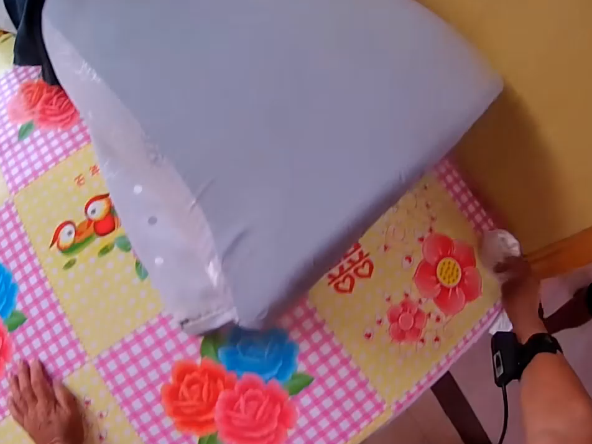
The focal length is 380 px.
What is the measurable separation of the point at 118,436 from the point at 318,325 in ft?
1.06

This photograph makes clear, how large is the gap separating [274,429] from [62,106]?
2.131ft

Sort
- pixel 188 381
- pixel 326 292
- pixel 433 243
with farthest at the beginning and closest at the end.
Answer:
1. pixel 433 243
2. pixel 326 292
3. pixel 188 381

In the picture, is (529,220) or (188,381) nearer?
(188,381)

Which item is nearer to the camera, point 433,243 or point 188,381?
point 188,381

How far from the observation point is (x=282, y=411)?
1.549ft

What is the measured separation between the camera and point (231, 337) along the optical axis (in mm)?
496

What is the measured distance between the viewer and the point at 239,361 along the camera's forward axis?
19.21 inches

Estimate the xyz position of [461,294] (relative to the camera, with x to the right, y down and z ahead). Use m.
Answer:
(0.272, 0.112, 0.576)

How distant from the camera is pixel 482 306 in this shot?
1.889 ft

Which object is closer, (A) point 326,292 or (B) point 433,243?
(A) point 326,292

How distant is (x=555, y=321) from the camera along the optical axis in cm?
129.0

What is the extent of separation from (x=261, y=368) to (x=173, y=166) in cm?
28.8

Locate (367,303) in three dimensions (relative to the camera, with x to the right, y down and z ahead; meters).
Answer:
(0.105, 0.117, 0.546)

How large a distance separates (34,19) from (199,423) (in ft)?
2.23

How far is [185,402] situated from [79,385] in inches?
6.11

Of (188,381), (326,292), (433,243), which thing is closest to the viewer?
(188,381)

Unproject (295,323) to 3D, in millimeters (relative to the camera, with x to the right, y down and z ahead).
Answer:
(0, 140, 514)

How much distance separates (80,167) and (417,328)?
1.921 ft

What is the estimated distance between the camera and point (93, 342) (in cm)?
45.5

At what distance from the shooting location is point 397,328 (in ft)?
1.77

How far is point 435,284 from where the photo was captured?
1.882 feet

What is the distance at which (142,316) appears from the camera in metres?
0.48
